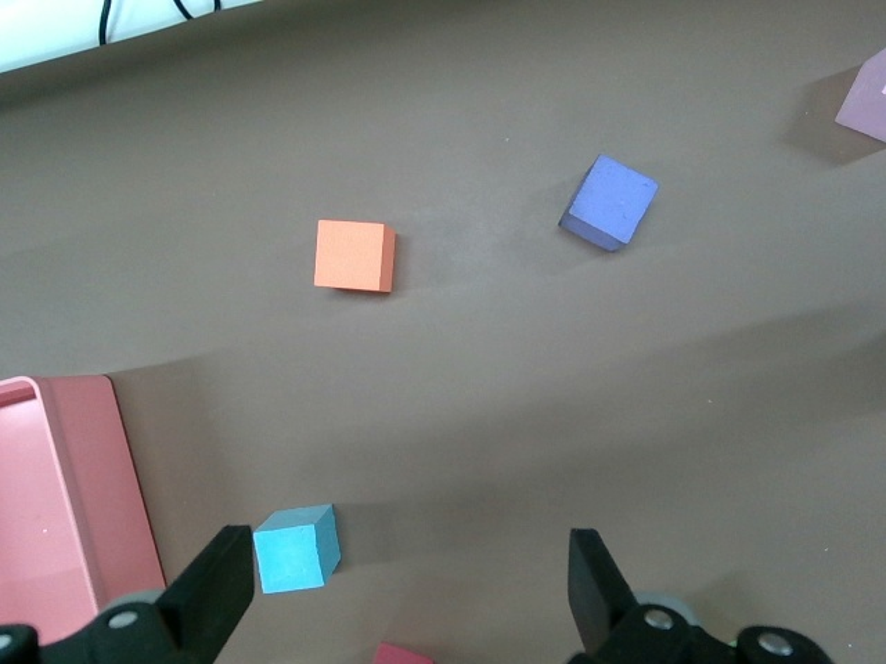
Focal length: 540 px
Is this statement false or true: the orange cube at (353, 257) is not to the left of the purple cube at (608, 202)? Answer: false
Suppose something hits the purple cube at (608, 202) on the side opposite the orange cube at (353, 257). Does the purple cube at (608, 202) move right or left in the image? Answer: left
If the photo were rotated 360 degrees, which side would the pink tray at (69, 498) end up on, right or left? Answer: left
